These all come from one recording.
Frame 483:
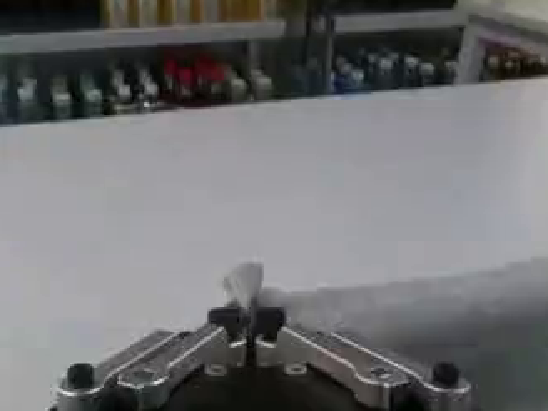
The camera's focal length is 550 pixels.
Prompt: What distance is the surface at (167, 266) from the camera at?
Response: 13.2 inches.

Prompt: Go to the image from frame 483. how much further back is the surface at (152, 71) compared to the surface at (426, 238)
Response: 41.3 inches.

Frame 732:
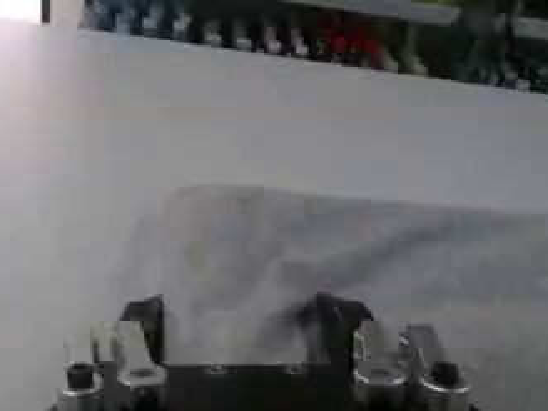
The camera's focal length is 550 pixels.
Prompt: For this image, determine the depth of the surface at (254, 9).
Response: 57.8 inches.

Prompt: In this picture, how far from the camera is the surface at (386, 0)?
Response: 49.2 inches.

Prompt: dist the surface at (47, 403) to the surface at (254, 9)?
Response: 55.7 inches.

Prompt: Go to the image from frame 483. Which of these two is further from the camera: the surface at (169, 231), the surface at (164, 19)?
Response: The surface at (164, 19).

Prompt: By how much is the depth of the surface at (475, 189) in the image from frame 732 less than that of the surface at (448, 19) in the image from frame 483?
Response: 43.9 inches.

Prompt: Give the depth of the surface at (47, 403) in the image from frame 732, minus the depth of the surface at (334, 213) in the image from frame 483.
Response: -8.7 inches.

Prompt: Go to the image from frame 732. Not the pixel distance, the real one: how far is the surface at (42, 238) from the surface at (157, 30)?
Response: 43.1 inches.

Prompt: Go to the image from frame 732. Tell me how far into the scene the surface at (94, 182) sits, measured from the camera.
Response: 11.9 inches.

